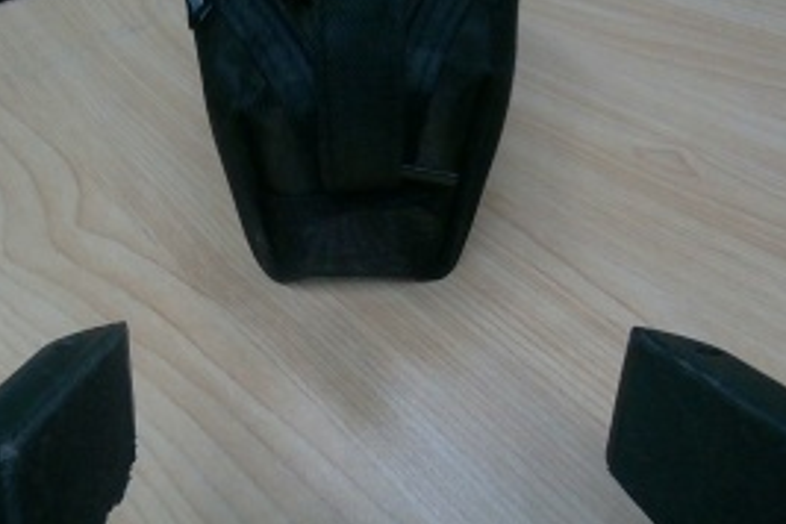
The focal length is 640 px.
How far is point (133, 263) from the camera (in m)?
0.199
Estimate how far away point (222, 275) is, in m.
0.193
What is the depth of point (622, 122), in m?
0.228
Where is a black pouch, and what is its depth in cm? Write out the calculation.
Position in the image: (348, 133)
Opposite edges: (213, 132), (501, 132)
Size in the image = 501 - 213 = 288 px
Actual size ~ 7.0 cm
Distance from the camera = focal length * actual size / size in the image = 640 * 7.0 / 288 = 15.6 cm
